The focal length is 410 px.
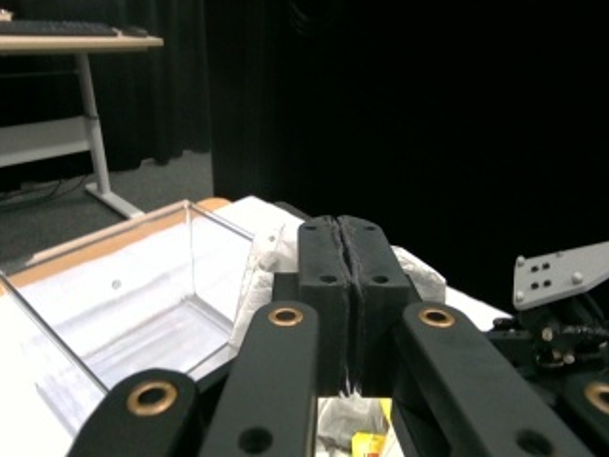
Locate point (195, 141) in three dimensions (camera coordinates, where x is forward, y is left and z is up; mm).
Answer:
(2499, 666, 527)

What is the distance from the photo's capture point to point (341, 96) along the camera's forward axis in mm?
1377

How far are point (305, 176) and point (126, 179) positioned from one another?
3.481ft

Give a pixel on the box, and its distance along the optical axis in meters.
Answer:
(120, 305), 0.366 meters

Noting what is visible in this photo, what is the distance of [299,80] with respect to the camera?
4.814 ft

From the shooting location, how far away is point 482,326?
0.425 m

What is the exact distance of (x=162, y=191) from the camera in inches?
80.41

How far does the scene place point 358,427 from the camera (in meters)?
0.237

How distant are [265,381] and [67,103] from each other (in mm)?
2092

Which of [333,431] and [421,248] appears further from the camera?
[421,248]

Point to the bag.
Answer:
(267, 261)

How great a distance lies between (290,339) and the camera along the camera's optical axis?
65 millimetres

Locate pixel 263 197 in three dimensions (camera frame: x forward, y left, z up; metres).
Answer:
(1.662, 0.165, 0.126)

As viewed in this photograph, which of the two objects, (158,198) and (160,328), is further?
(158,198)

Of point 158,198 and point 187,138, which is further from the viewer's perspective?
point 187,138

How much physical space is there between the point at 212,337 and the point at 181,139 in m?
2.226

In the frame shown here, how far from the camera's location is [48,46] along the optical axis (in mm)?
1181

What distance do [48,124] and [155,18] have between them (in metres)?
0.763

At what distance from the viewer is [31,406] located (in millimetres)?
301
